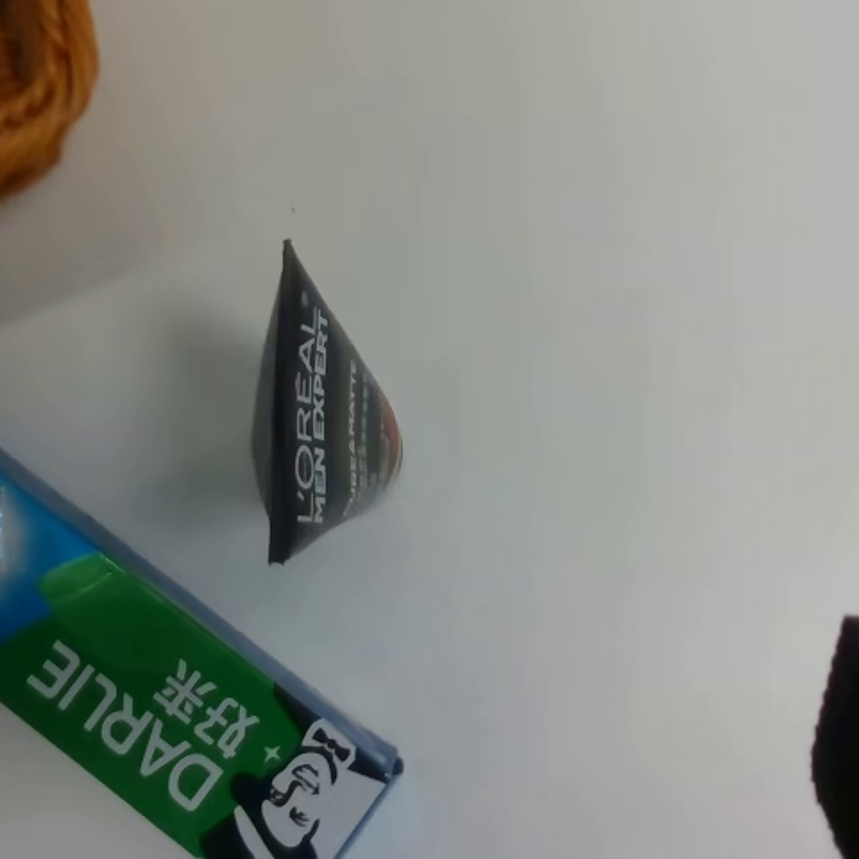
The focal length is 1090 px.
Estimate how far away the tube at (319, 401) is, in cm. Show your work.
Physical span ≈ 7.6 cm
Edges: (296, 253), (339, 525)
Apparent span = √((339 − 296)² + (525 − 253)²) = 275 px
Depth = focal length × physical span ÷ apparent span = 1090 × 7.6 ÷ 275 = 30.1 cm
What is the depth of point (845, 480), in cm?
37.1
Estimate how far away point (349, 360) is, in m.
0.301
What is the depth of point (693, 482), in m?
0.373
